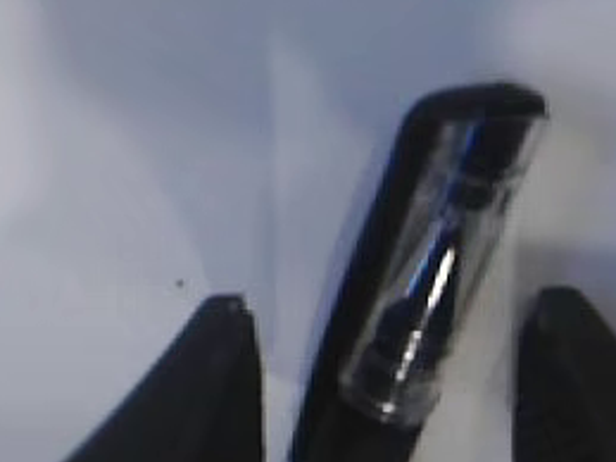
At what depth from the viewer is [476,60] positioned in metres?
0.11

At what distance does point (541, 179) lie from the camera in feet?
0.38

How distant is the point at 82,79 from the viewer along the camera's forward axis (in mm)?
129

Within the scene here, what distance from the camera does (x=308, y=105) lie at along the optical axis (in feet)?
0.40

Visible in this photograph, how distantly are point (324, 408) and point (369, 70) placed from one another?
35 millimetres

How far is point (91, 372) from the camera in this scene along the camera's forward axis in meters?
0.14

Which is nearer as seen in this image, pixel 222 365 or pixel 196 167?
pixel 222 365

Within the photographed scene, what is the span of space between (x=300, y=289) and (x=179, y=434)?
40mm

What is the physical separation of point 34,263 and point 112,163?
0.02m

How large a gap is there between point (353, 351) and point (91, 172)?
37mm

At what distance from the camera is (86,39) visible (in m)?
0.13

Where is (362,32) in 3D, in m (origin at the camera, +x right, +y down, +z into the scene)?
(0.005, -0.020, 0.115)

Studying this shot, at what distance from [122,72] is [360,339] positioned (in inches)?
1.51

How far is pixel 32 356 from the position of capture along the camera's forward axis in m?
0.15

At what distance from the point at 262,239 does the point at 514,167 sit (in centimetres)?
3.2

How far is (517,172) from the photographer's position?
0.11m

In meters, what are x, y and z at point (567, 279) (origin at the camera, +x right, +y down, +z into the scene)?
(0.026, 0.005, 0.118)

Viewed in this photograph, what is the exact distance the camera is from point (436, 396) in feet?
0.40

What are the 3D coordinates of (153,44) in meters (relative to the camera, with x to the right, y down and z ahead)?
(-0.016, -0.020, 0.124)

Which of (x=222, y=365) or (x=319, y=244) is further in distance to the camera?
(x=319, y=244)
